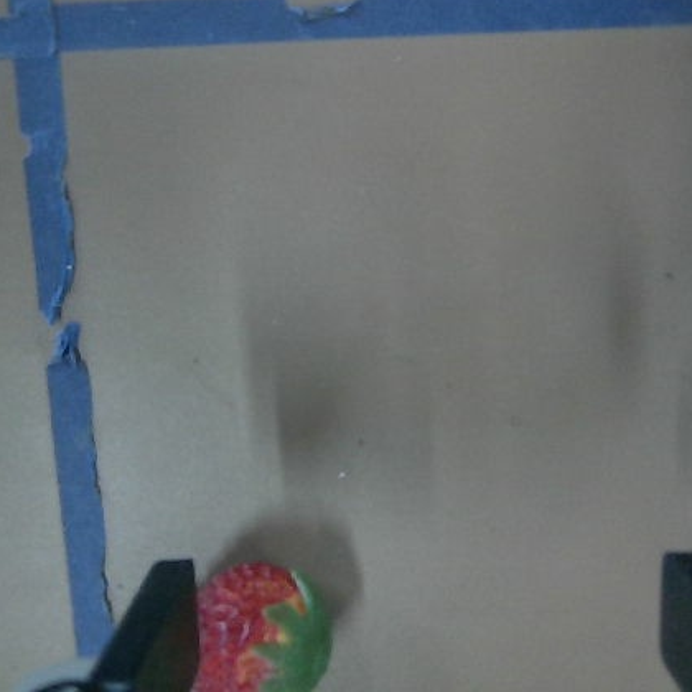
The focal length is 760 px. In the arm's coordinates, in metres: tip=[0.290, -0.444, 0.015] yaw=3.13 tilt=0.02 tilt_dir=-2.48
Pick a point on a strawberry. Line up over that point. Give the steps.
Strawberry: at (262, 618)
Spot straight below the gripper: (417, 534)
Gap right in the picture ≈ -0.035 m
Gap up in the picture ≈ -0.009 m
Picture right, in the arm's axes = (cos(yaw), sin(yaw)) = (cos(3.13), sin(3.13)) = (-1.000, 0.012)
Picture up, in the arm's axes = (-sin(yaw), cos(yaw)) = (-0.012, -1.000)
Move = gap right × picture right + gap up × picture up = -0.035 × (-1.000, 0.012) + (-0.009) × (-0.012, -1.000) = (0.035, 0.009) m
Target = tip + move = (0.290, -0.444) + (0.035, 0.009) = (0.325, -0.435) m
Length of the move = √(0.035² + 0.009²) = 0.036 m
Lined up already (within 0.02 m)? 0.036 ≥ 0.02, so no
